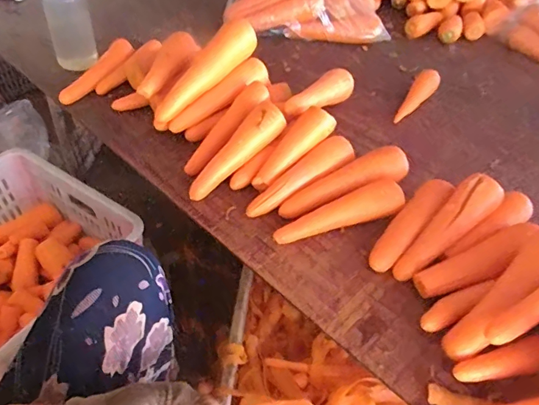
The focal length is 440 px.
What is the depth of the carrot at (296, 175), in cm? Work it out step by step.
Endpoints: (245, 211), (350, 143)
Physical size ≈ 18.4 cm
Size in the image = √((350 - 245)² + (211 - 143)²) = 125 px
Distance = focal length · physical size / size in the image = 440 · 18.4 / 125 = 64.8 cm
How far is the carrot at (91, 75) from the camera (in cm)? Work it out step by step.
Endpoints: (63, 104), (129, 41)
Physical size ≈ 17.1 cm
Size in the image = √((129 - 63)² + (104 - 41)²) = 91 px
Distance = focal length · physical size / size in the image = 440 · 17.1 / 91 = 82.7 cm
